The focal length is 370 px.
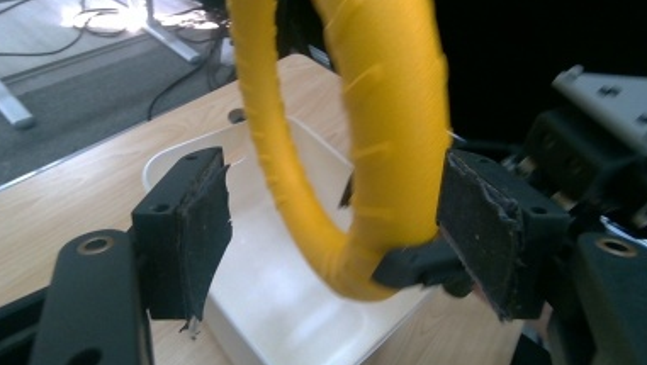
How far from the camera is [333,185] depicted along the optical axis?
1.366 ft

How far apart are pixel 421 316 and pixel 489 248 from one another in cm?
41.0

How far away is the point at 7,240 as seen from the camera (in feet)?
1.339

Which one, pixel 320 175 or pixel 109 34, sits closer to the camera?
pixel 320 175

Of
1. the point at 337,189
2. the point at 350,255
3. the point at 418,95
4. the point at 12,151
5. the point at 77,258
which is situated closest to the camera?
the point at 77,258

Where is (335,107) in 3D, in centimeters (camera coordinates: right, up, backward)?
(2.2, 14.2, -69.9)

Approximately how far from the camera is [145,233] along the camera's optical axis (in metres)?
0.073

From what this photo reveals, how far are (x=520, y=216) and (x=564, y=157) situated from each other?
141 mm

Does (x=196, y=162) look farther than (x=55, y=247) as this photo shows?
No

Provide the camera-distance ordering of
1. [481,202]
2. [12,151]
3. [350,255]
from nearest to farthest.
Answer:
[481,202], [350,255], [12,151]

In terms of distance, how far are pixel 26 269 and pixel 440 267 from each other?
44.4cm

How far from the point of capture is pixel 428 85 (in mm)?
140

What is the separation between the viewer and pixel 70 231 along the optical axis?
16.99 inches

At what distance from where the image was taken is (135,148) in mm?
534

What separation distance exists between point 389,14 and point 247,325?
14.41 inches

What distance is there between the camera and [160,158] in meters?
0.347

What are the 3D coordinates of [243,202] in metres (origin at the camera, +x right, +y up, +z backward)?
(-0.109, -0.028, -0.501)

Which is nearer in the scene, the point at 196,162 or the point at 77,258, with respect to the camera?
the point at 77,258

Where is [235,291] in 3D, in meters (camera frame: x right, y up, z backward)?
(-0.104, -0.127, -0.428)

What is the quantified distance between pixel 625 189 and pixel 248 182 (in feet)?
1.344

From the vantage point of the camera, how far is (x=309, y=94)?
0.709 m

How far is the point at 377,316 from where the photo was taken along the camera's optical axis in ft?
1.420

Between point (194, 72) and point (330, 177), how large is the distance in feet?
5.332
